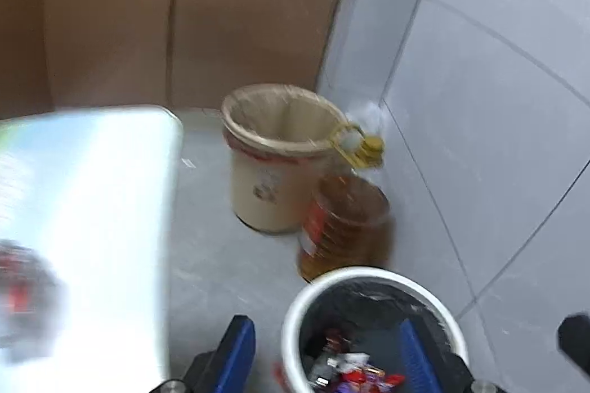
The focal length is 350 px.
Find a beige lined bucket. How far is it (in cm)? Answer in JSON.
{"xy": [271, 168], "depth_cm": 67.8}
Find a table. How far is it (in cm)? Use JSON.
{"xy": [107, 190], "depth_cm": 22.7}
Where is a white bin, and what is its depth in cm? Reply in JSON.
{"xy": [367, 274], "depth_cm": 49.1}
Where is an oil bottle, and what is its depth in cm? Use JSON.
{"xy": [345, 225], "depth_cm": 63.6}
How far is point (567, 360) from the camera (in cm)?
27.9
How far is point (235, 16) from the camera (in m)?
0.78
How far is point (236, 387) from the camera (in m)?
0.09
